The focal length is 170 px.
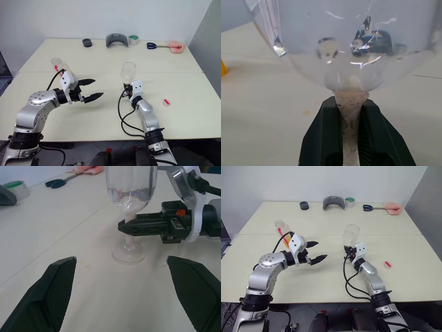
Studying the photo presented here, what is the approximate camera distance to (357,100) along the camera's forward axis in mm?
74

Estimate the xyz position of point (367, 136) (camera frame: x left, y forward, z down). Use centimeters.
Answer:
(-1.4, 6.4, 2.1)

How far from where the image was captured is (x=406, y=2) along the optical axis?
0.334 ft

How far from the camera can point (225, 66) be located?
13.48 inches

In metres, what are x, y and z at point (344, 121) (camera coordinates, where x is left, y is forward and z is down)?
(-0.006, 0.075, 0.017)

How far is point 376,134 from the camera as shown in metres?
0.063

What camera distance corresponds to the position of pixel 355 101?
0.074 meters

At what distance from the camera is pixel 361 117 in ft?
0.244

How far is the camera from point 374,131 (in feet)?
0.209

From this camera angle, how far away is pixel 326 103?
0.084 metres

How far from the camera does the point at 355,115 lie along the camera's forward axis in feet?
0.249

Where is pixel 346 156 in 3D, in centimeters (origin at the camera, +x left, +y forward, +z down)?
(-0.7, 7.9, 3.5)
